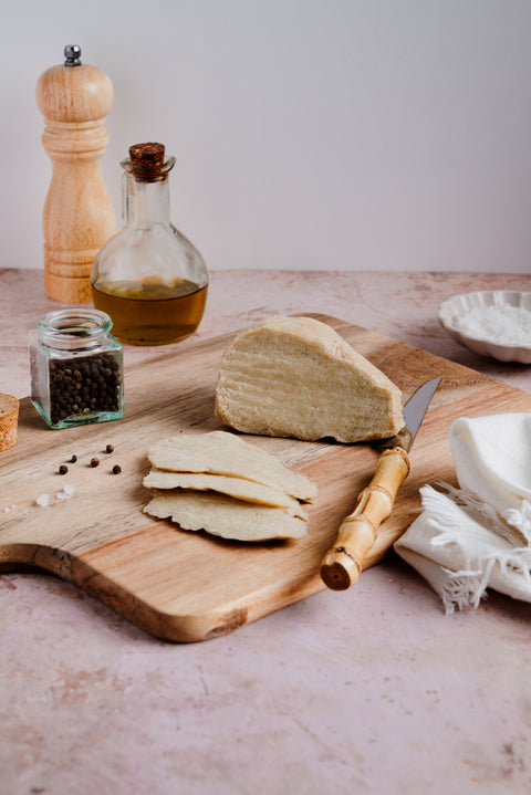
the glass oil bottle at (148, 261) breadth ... 8.4 centimetres.
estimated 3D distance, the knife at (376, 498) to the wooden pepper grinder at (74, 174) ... 46.8 centimetres.
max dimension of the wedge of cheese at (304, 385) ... 12.3 centimetres.
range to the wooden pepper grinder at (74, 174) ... 113.1 centimetres.
